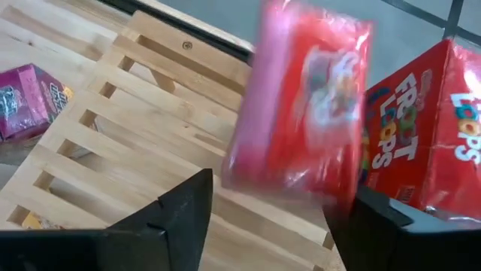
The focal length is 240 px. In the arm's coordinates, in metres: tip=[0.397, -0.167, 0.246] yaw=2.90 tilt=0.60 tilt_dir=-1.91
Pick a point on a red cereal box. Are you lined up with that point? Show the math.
Red cereal box: at (301, 113)
Going straight down, the gripper lands at: (268, 177)
Gap right in the picture ≈ 0.006 m
Gap up in the picture ≈ 0.018 m
Picture right, in the arm's axes = (cos(yaw), sin(yaw)) = (cos(2.90), sin(2.90)) = (-0.971, 0.239)
Picture up, in the arm's axes = (-sin(yaw), cos(yaw)) = (-0.239, -0.971)
Move = gap right * picture right + gap up * picture up = 0.006 * (-0.971, 0.239) + 0.018 * (-0.239, -0.971) = (-0.010, -0.016) m
Goal = tip + move = (0.397, -0.167) + (-0.010, -0.016) = (0.387, -0.183) m
Distance to move = sqrt((-0.010)^2 + (-0.016)^2) = 0.019 m
Lined up (within 0.02 m)? 0.019 < 0.02, so yes
